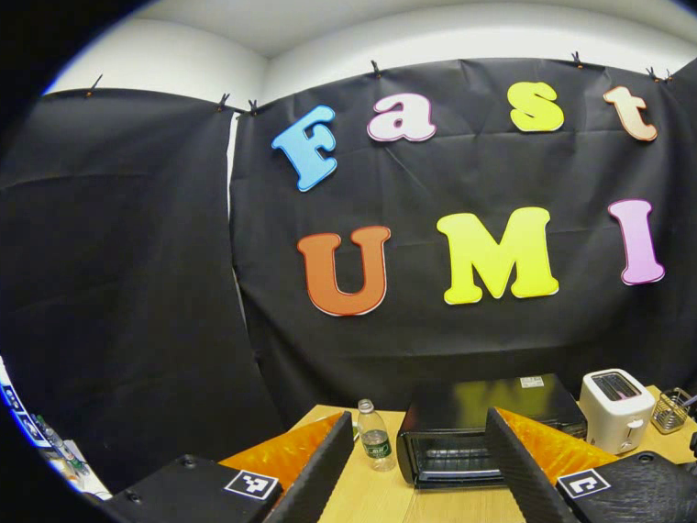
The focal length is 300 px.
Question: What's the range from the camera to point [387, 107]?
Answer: 0.873 metres.

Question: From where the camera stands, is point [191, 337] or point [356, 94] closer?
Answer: Point [191, 337].

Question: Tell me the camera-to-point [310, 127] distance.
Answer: 0.968 metres.

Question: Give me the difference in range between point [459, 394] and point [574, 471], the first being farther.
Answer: 0.432 metres.

